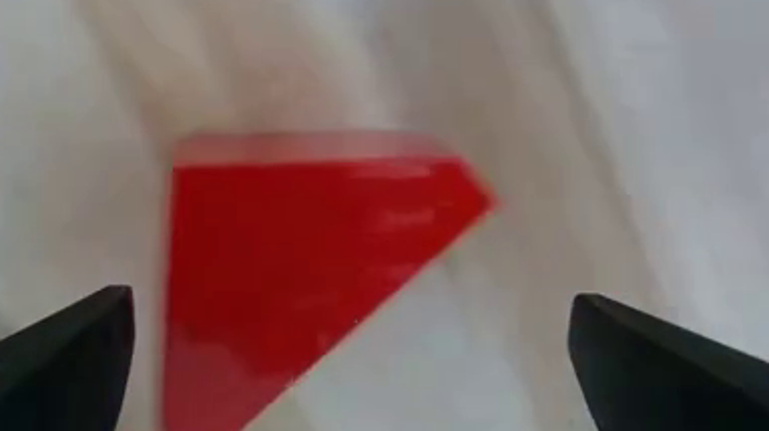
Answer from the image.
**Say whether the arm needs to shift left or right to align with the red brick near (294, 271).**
Left.

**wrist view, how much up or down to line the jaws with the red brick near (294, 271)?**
Up: 9 millimeters.

